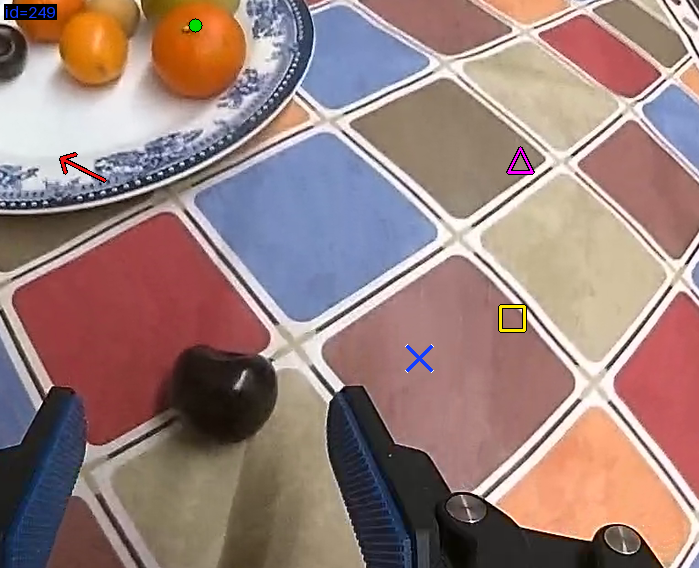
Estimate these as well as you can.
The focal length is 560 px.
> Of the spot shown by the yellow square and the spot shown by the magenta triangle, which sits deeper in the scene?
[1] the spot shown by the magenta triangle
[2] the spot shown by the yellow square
1
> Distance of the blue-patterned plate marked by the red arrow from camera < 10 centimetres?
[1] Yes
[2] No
2
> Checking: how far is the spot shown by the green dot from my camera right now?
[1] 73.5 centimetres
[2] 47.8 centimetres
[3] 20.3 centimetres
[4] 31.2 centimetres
3
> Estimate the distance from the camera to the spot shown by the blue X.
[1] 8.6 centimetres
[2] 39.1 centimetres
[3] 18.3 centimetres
3
